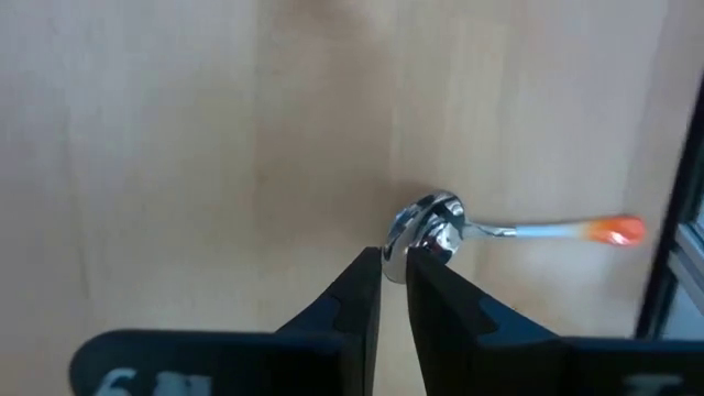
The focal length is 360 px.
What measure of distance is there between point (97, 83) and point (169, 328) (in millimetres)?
77

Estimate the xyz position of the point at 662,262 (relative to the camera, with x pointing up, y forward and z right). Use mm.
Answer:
(-38, 222, 194)

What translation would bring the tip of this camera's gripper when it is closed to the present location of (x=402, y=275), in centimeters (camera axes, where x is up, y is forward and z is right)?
(-1.1, 3.4, 0.9)

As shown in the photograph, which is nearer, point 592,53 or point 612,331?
point 592,53

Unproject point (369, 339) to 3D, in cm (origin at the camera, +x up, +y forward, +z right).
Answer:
(-2.5, 6.5, 0.3)

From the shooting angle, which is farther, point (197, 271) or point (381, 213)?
point (381, 213)

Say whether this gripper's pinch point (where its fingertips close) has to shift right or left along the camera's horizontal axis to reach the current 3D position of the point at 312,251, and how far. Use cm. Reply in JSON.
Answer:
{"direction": "left", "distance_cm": 2.6}

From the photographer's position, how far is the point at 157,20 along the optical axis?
0.097 m

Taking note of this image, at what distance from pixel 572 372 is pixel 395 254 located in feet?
0.341

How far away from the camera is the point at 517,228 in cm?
16.8

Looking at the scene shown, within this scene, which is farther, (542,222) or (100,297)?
(542,222)

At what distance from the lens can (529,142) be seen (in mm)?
160

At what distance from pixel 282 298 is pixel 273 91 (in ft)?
0.238

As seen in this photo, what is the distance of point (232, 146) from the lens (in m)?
0.112

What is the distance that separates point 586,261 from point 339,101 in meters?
0.169

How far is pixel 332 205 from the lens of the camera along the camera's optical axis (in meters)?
0.130

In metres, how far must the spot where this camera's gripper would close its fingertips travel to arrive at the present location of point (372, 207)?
0.032

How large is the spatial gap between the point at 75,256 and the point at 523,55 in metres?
0.177

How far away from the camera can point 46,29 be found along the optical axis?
88 millimetres

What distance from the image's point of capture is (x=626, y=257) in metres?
0.213

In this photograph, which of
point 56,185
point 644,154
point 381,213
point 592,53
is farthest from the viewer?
point 644,154

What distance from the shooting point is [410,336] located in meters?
0.160

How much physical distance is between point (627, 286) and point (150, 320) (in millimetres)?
260

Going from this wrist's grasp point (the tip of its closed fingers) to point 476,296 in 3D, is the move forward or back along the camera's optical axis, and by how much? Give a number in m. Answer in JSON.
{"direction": "back", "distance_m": 0.037}

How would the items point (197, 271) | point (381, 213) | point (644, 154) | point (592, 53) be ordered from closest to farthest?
point (197, 271) → point (381, 213) → point (592, 53) → point (644, 154)

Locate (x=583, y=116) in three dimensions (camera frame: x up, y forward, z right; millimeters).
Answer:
(42, 172, 111)

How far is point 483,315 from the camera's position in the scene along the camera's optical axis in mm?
65
